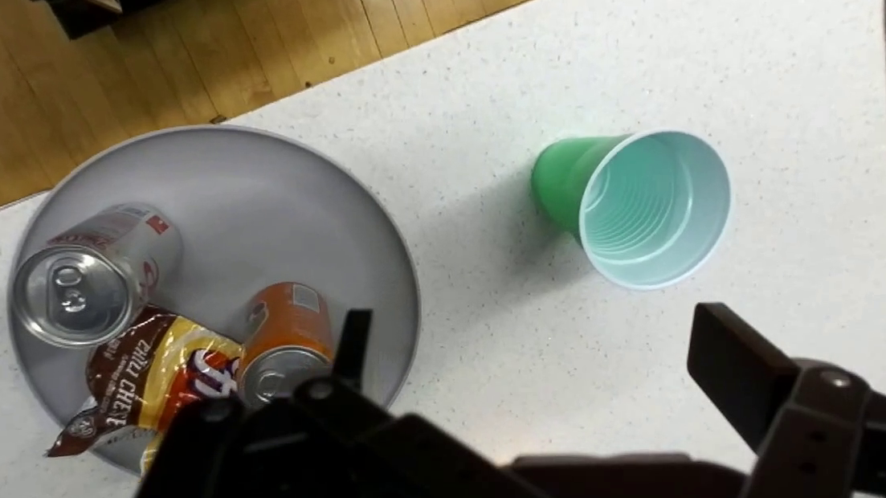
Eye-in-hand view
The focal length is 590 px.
> Sorting the image centre and the round grey plate near (x=279, y=220) by x descending, which comes first, the object or the centre? Return JSON.
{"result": "the centre"}
> To swap the silver soda can near (x=87, y=280) and the orange metal can near (x=287, y=344), which way should someone at the camera slide the silver soda can near (x=87, y=280), left or right? Return JSON.
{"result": "right"}
> If this photo were rotated 180 degrees, which side of the orange metal can near (x=287, y=344) would the silver soda can near (x=87, y=280) be on: right or left? Return JSON.
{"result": "right"}
